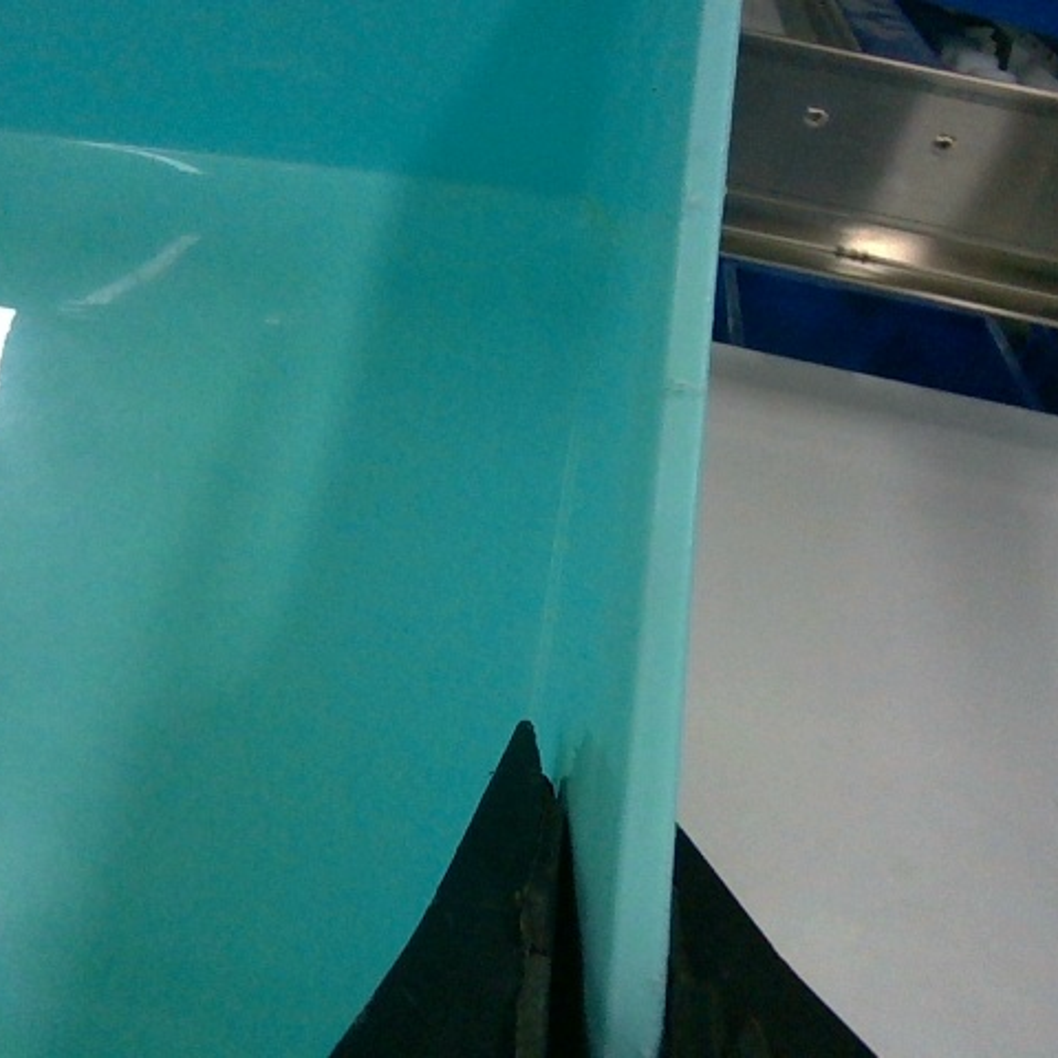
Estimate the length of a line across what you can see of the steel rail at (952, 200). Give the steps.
True size ≈ 10.8 cm
Endpoints: (933, 298), (977, 80)
Apparent size = √((977 - 933)² + (298 - 80)²) = 222 px
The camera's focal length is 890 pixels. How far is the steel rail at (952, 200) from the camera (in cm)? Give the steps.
Depth = focal length · true size / apparent size = 890 · 10.8 / 222 = 43.3 cm
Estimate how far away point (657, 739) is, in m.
0.068
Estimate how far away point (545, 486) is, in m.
0.178
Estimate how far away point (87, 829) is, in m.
0.160
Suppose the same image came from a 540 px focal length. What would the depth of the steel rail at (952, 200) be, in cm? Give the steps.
Depth = focal length · true size / apparent size = 540 · 10.8 / 222 = 26.3 cm
